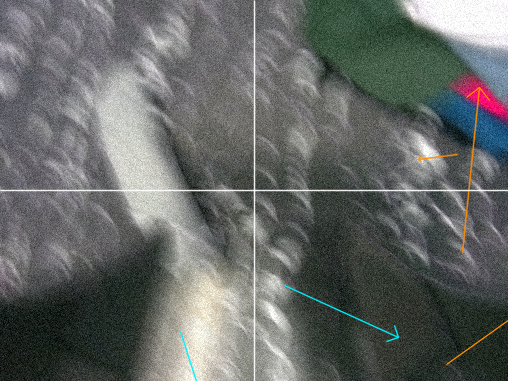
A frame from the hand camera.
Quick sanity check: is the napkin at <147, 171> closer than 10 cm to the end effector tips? Nope
